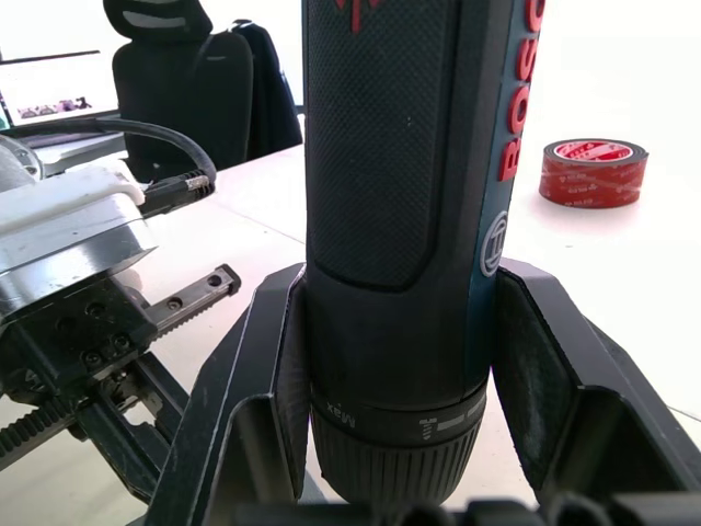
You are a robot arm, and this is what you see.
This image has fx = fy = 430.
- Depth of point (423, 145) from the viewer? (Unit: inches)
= 2.4
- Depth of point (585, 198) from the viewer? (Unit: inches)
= 18.1
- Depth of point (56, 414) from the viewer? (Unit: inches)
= 5.7
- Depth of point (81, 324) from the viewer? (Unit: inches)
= 5.8
